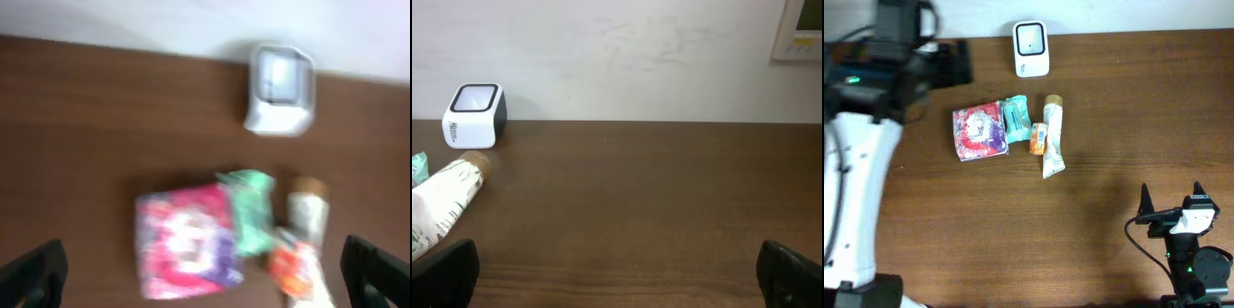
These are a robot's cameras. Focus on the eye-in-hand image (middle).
How far forward must the end effector still travel before its fingertips draw level with the white tube seen at x=425, y=213, in millimeters? A rough figure will do. -> 164 mm
how far left-right is the white tube seen at x=425, y=213 relative to the hand
(Unit: millimeters) A rough figure will do. -> left by 201 mm
